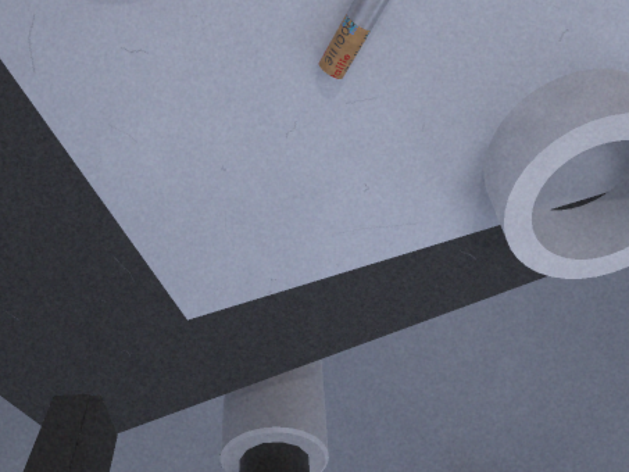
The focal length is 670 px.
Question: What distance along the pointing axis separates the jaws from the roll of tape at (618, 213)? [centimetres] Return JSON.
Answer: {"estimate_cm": 24.7}

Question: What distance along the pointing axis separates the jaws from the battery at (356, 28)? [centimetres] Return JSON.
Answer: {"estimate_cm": 25.0}

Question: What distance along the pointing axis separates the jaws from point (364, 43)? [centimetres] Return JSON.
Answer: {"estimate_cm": 26.4}

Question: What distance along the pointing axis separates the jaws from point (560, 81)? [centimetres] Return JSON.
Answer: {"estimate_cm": 26.2}

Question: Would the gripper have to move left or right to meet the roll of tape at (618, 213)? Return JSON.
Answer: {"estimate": "right"}

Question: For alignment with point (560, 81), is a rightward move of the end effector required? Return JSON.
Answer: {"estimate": true}

